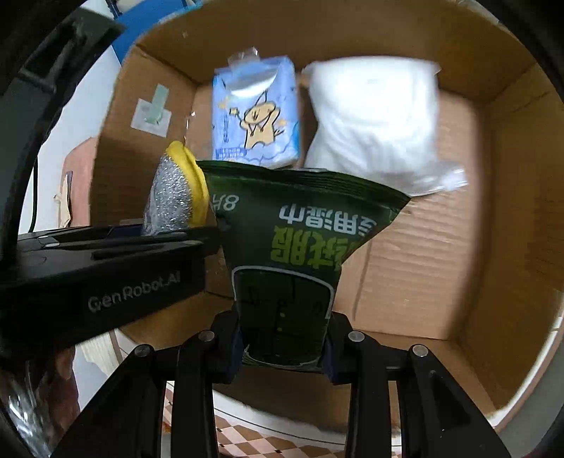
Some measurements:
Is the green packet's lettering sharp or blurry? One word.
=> Sharp
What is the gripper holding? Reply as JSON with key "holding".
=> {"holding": "dark green packet"}
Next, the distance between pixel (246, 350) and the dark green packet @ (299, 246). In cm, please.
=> 5.7
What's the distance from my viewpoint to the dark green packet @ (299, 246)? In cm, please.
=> 6.8
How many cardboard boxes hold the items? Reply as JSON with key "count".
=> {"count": 1}
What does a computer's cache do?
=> A cache keeps frequently used data close at hand so it can be accessed faster.
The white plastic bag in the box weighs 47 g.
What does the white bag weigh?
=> The white bag weighs 47 g.
